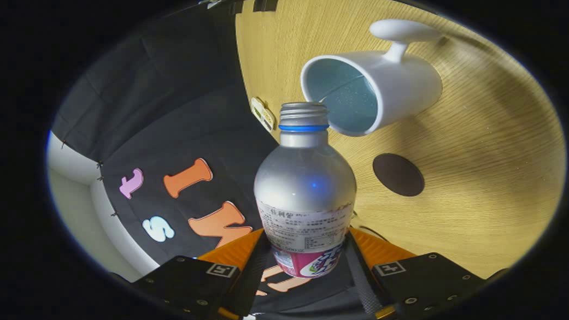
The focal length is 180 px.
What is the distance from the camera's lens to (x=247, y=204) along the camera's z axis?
2.374 ft

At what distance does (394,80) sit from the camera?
0.072 m

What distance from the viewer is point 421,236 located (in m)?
0.206

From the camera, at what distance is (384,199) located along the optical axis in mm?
256

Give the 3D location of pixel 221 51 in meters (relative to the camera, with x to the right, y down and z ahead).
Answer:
(-0.286, -0.547, 0.609)

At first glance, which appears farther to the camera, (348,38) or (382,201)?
(382,201)

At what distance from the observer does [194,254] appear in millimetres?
643

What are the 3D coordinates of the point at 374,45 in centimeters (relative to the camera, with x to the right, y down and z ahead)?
(7.7, -12.2, 11.5)

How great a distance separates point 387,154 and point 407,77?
140 mm

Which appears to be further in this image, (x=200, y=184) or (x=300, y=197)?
(x=200, y=184)

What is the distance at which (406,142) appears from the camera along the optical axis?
6.05 inches

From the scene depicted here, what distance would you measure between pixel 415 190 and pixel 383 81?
0.180 meters

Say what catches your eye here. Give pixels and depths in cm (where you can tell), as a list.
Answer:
- cup (378, 88): 7.1 cm
- wooden table (493, 183)
- silver bottle (304, 183): 8.8 cm
- coaster (399, 175): 19.3 cm

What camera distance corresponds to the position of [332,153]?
98mm

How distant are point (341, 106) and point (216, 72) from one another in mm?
796

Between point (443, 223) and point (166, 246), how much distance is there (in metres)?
1.000

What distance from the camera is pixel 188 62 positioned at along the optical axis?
57.1 centimetres
